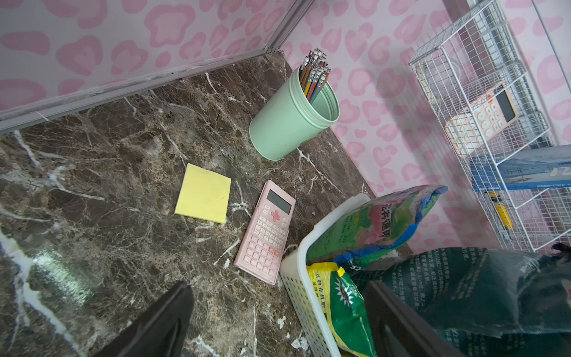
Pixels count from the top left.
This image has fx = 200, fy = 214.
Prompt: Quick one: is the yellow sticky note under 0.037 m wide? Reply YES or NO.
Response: NO.

